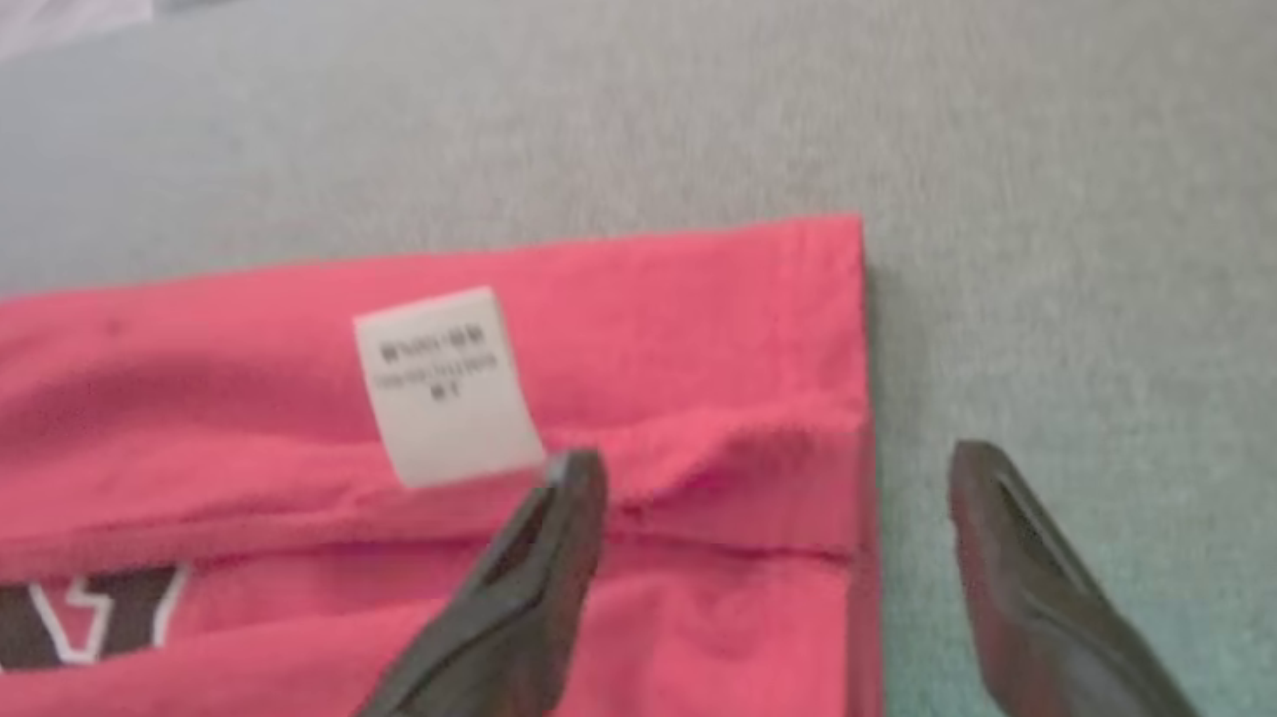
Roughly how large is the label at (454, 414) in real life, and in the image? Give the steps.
Real size ≈ 3.1 cm
Edges: (422, 302), (472, 477)
Size in pixels = sqrt((472 - 422)^2 + (477 - 302)^2) = 182 px
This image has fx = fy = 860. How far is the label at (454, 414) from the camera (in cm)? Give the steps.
Depth = focal length * real size / size in pixels = 860 * 3.1 / 182 = 14.6 cm
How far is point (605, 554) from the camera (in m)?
0.15
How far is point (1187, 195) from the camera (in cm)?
18.8
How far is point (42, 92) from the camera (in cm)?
35.3
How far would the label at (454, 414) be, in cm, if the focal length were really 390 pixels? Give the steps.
Depth = focal length * real size / size in pixels = 390 * 3.1 / 182 = 6.6 cm
